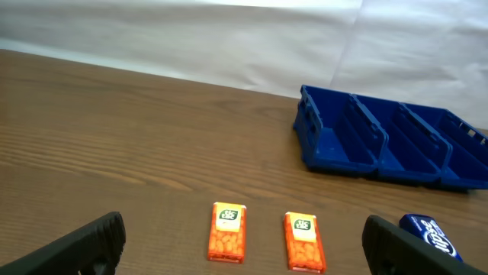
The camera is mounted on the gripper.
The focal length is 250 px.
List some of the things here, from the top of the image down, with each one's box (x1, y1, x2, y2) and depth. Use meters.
1. blue plastic bin: [294, 86, 387, 175], 0.480 m
2. blue plastic bin: [357, 95, 452, 183], 0.404 m
3. blue plastic bin: [406, 104, 488, 189], 0.401 m
4. orange tic tac box: [207, 202, 246, 264], 0.253 m
5. orange tic tac box: [284, 212, 326, 273], 0.266 m

